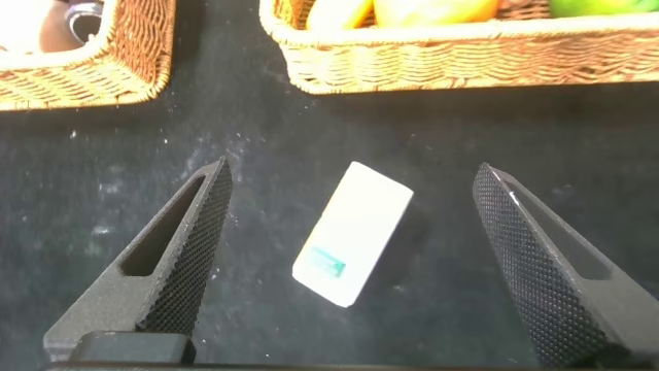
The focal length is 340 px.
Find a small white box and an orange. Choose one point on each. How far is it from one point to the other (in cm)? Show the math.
Small white box: pixel (353, 230), depth: about 20.0 cm
Orange: pixel (447, 15), depth: about 19.1 cm
Difference across the image: about 13.5 cm
Depth difference = 20.0 - 19.1 = 0.9 cm
Total distance = sqrt(difference across the image^2 + depth difference^2) = sqrt(13.5^2 + 0.9^2) = 13.5 cm
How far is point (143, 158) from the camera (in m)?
0.27
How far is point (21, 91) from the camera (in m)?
0.24
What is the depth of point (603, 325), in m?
0.07
